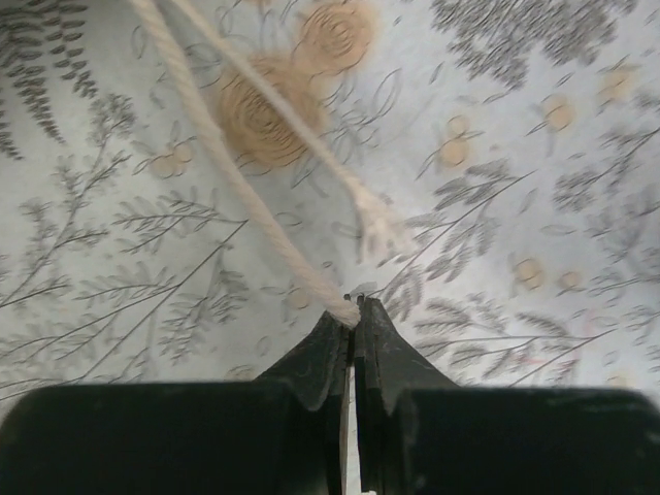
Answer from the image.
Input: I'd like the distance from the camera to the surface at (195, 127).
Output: ~18.4 cm
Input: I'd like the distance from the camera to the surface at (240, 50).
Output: ~18.1 cm
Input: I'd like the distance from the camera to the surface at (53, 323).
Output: ~19.3 cm
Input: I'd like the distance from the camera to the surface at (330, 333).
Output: ~10.5 cm
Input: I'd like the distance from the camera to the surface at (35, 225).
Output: ~18.9 cm
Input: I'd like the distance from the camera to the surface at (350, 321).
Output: ~11.5 cm
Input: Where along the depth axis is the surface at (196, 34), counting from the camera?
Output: ~18.1 cm
